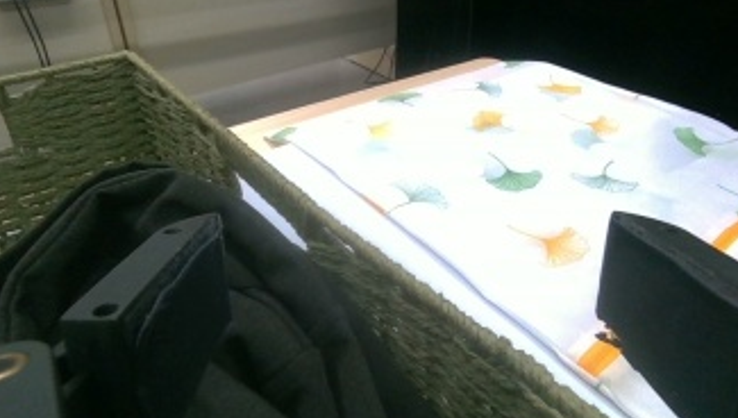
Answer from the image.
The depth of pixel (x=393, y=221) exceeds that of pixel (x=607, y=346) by 90 mm.
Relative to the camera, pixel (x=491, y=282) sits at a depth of 332 mm.
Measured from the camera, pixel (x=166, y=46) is 1326 mm away.
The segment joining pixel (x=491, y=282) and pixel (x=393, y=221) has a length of 91 mm.
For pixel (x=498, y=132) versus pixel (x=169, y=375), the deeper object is pixel (x=498, y=132).
